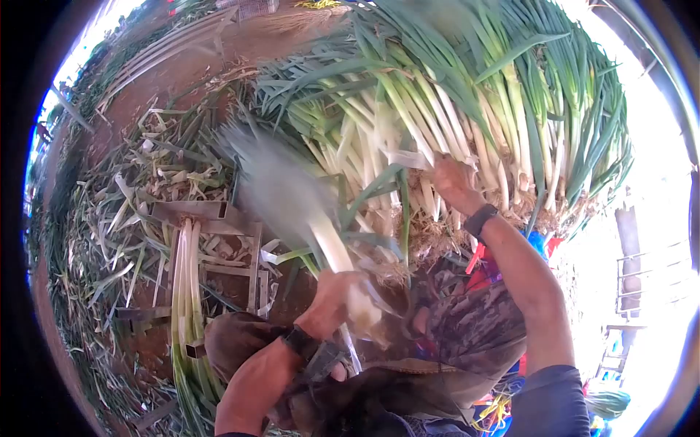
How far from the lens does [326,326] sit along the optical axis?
318mm

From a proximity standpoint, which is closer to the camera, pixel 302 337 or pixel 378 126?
pixel 302 337

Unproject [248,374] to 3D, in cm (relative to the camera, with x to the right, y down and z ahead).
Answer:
(-16.9, 22.0, 23.5)

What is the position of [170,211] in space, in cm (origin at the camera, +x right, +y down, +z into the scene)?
(-62.7, -3.4, 51.4)

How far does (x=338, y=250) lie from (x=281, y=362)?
239 mm

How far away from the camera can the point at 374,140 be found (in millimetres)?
560

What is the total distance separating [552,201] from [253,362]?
0.858 meters

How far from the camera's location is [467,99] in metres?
0.494

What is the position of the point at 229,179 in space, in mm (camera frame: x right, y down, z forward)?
(-525, -163, 737)

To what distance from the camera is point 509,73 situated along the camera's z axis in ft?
1.403

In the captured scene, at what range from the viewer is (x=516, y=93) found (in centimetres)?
44.2

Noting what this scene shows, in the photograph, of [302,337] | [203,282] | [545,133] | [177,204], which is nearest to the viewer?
[302,337]

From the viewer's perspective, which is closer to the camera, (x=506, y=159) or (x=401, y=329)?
(x=506, y=159)

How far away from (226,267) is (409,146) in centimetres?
74.8

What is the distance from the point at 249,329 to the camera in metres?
0.282

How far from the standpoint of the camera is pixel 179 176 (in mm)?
661

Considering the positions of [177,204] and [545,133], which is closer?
[545,133]

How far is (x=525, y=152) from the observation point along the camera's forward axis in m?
0.500

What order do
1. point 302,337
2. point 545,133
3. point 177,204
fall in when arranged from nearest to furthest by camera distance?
point 302,337 < point 545,133 < point 177,204

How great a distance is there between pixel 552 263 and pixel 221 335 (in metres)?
1.367

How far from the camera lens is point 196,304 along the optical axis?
18.29 inches

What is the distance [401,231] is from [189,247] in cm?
62.0

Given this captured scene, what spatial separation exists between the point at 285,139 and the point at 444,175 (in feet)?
1.937
